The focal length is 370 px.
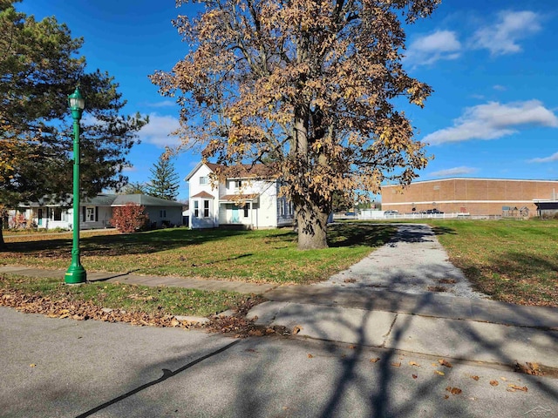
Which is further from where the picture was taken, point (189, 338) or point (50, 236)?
point (50, 236)

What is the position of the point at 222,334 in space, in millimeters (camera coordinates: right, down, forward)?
(-851, 1906, 5613)

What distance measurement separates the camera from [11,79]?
1384 cm

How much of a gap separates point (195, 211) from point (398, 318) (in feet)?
110

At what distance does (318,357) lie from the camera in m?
4.66

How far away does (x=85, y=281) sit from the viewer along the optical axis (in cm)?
912

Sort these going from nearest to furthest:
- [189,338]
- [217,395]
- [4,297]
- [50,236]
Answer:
[217,395] < [189,338] < [4,297] < [50,236]

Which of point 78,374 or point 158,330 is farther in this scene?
point 158,330

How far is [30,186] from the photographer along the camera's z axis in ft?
52.6

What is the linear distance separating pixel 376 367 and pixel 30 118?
15176 millimetres

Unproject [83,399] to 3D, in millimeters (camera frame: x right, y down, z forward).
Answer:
(-1890, 1839, 3582)

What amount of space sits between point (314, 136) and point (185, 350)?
11.4m

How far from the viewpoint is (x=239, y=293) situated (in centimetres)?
783

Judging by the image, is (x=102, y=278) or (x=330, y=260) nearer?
(x=102, y=278)

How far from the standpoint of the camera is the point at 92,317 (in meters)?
6.53

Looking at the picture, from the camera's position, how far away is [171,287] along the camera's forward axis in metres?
8.45

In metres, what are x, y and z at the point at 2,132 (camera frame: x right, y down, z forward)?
(-10.08, -2.78, 13.52)

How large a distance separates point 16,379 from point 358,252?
12258 millimetres

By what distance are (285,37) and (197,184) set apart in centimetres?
2657

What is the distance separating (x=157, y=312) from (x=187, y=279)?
2979 millimetres

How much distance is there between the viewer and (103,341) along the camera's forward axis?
17.3 ft

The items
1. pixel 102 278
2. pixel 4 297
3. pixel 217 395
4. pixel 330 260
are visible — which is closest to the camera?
pixel 217 395

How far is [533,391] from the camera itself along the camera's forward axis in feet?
12.3
